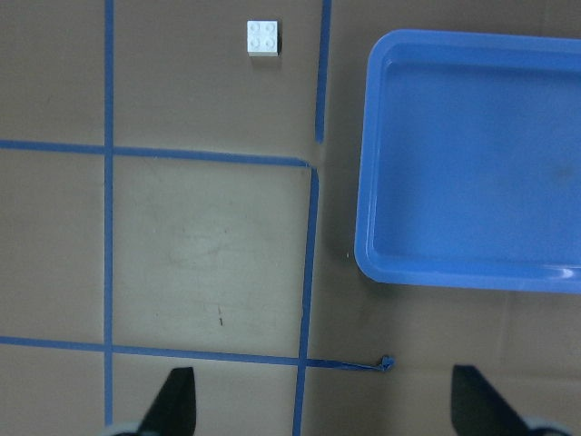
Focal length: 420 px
Query: Robot self-check: advance 0.2m in gripper direction; still short of the blue tray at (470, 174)? Reply YES or NO.
Result: YES
Query: How far should you strafe to line up with the blue tray? Reply in plain English.
Result: My estimate is 0.190m to the right.
